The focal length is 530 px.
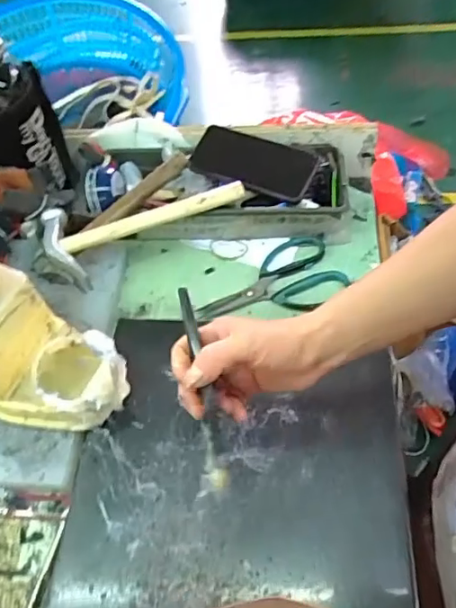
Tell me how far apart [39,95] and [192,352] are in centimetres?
43.4

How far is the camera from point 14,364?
0.514 meters

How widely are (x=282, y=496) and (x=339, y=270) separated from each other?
0.948 feet

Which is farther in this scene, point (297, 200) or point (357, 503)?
point (297, 200)

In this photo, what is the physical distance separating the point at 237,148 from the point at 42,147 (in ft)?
0.797

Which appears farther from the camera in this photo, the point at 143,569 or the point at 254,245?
the point at 254,245

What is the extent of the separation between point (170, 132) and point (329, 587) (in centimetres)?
56.5

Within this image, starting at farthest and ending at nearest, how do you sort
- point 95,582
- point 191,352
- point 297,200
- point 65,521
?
point 297,200, point 65,521, point 95,582, point 191,352

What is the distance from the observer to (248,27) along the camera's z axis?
6.914 ft

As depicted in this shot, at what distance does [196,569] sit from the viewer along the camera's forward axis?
0.464 metres

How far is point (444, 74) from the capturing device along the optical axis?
5.904 feet

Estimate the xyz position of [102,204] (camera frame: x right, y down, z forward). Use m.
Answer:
(-0.160, -0.127, 0.686)

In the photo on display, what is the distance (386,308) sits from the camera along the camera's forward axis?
1.270ft

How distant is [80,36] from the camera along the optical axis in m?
1.245

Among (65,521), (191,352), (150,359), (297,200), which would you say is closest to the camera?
(191,352)

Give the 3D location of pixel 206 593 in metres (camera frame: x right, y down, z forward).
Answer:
(-0.018, 0.243, 0.455)

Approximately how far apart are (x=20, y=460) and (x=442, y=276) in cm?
42.0

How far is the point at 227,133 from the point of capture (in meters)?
0.701

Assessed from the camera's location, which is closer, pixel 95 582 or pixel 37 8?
pixel 95 582

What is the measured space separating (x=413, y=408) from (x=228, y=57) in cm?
151.0

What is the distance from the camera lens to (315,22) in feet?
6.967

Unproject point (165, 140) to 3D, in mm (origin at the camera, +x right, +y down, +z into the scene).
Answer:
(-83, -222, 726)

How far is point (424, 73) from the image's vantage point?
1.820 metres
